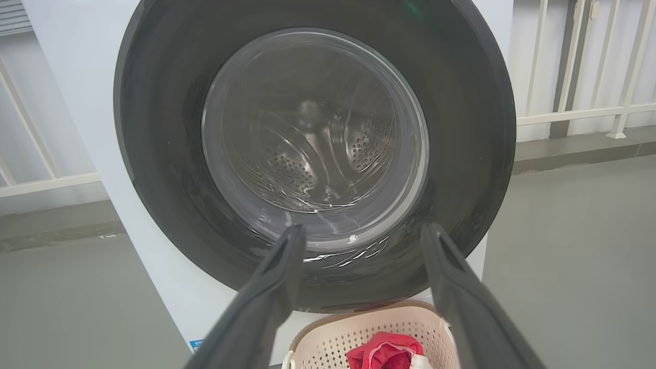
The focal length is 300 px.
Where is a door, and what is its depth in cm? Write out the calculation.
Pixel: (460, 124)
Endpoints: (118, 142), (514, 142)
Size in the image = 514 - 118 = 396 px
Physical size: about 49.1 cm
Depth = focal length * physical size / size in the image = 300 * 49.1 / 396 = 37.2 cm
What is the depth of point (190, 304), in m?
0.529
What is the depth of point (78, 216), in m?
1.316
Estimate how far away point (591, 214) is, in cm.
111.8
